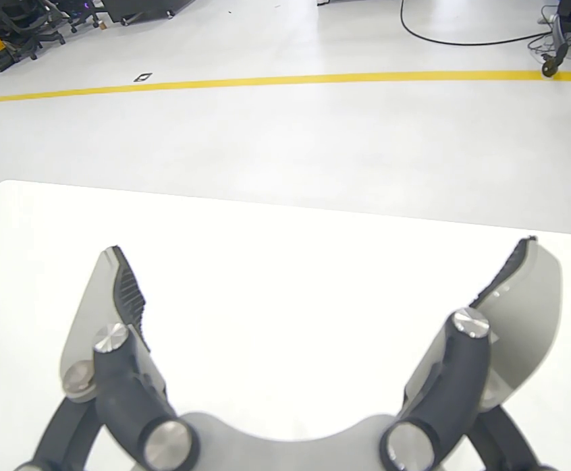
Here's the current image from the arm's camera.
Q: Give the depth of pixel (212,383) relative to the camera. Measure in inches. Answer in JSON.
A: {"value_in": 13.0}
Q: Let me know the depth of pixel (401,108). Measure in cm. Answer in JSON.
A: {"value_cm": 145.4}
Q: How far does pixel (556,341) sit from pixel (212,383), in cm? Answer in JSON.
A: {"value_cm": 33.2}
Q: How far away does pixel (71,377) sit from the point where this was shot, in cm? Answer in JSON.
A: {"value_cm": 7.9}
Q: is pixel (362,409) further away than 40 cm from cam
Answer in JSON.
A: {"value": false}
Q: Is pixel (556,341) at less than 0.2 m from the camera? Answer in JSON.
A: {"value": false}
